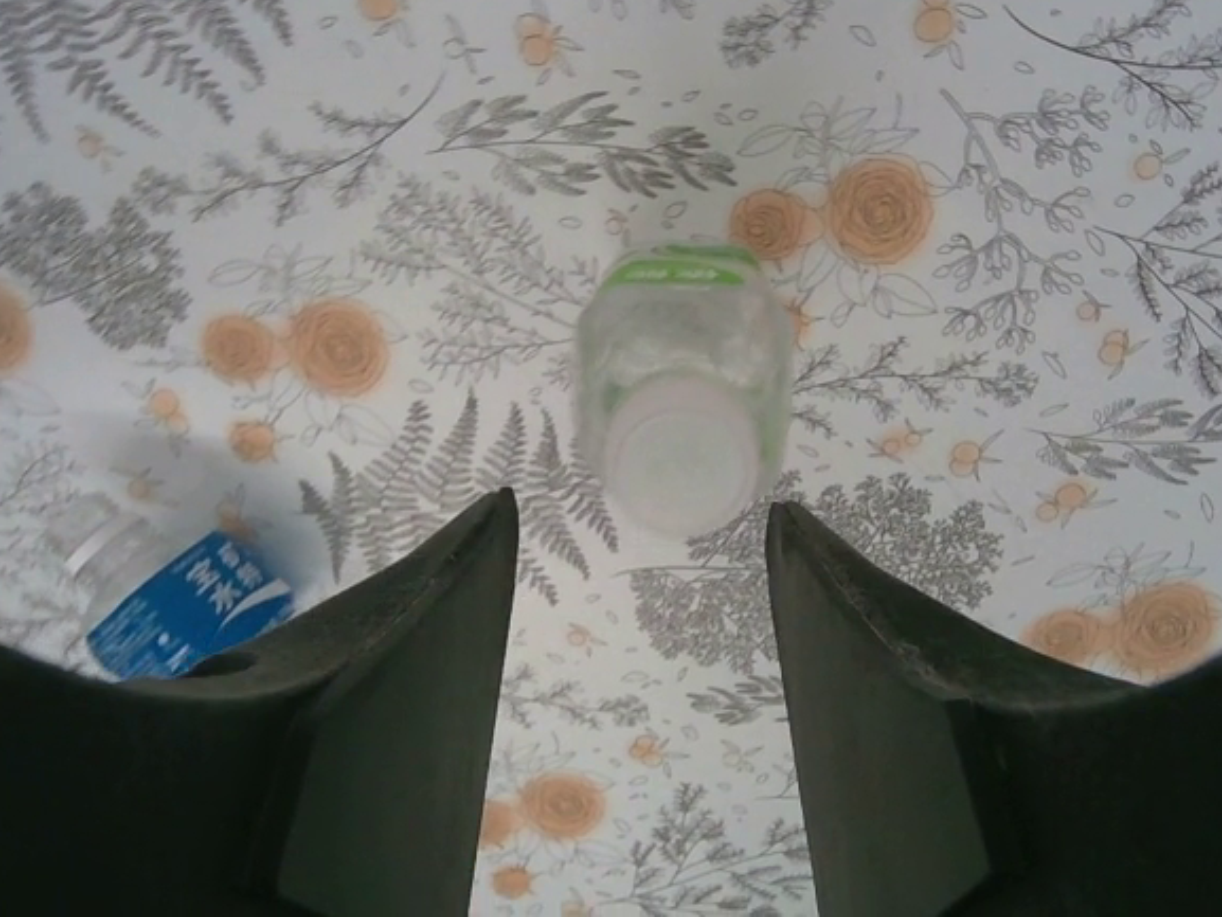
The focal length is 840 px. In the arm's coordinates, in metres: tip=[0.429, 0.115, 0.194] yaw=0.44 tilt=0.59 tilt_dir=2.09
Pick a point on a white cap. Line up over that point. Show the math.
White cap: pixel (680, 456)
Going straight down, the gripper lands at: (648, 467)
Gap right in the image ≈ 0.007 m
Gap up in the image ≈ 0.003 m
Image right, in the arm's axes = (cos(yaw), sin(yaw)) = (cos(0.44), sin(0.44)) = (0.905, 0.426)
Image up, in the arm's axes = (-sin(yaw), cos(yaw)) = (-0.426, 0.905)
Move = gap right * image right + gap up * image up = 0.007 * (0.905, 0.426) + 0.003 * (-0.426, 0.905) = (0.005, 0.006) m
New position = tip + move = (0.429, 0.115) + (0.005, 0.006) = (0.434, 0.121) m
Distance to move = sqrt(0.005^2 + 0.006^2) = 0.008 m
Lined up before moving (within 0.02 m)? 0.008 < 0.02, so yes
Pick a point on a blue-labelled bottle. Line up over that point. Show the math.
Blue-labelled bottle: pixel (181, 598)
Going straight down, the gripper lands at: (648, 467)
Gap right in the image ≈ -0.179 m
Gap up in the image ≈ -0.095 m
Image right, in the arm's axes = (cos(yaw), sin(yaw)) = (cos(0.44), sin(0.44)) = (0.905, 0.426)
Image up, in the arm's axes = (-sin(yaw), cos(yaw)) = (-0.426, 0.905)
Move = gap right * image right + gap up * image up = -0.179 * (0.905, 0.426) + (-0.095) * (-0.426, 0.905) = (-0.122, -0.162) m
New position = tip + move = (0.429, 0.115) + (-0.122, -0.162) = (0.307, -0.047) m
Distance to move = sqrt((-0.122)^2 + (-0.162)^2) = 0.203 m
Lined up before moving (within 0.02 m)? 0.203 >= 0.02, so no
